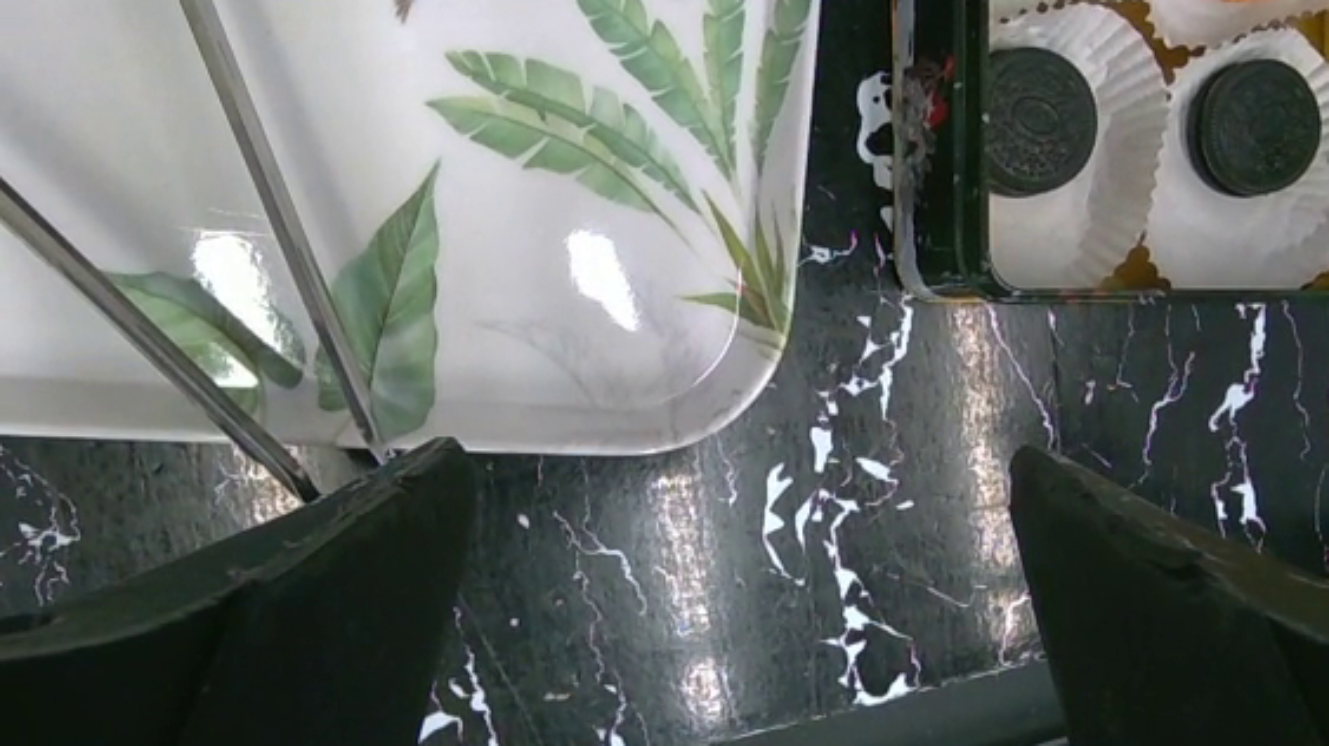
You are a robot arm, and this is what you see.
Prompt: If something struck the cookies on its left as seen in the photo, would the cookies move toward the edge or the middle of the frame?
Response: the edge

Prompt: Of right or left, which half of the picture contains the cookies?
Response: right

